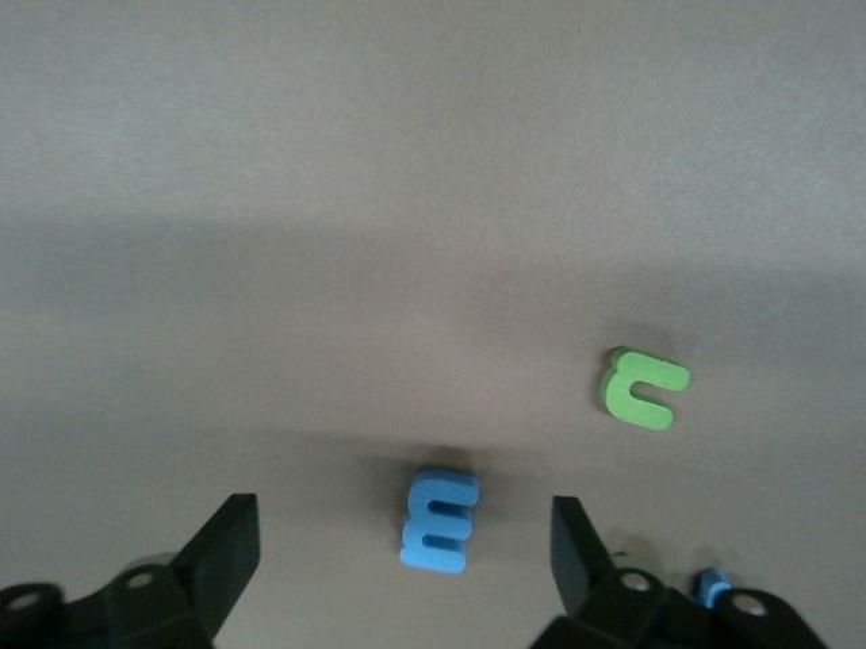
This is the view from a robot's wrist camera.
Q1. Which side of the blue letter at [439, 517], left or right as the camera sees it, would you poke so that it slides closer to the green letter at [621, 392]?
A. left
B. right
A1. A.

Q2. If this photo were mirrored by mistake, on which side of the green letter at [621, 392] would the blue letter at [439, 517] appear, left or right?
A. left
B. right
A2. B.

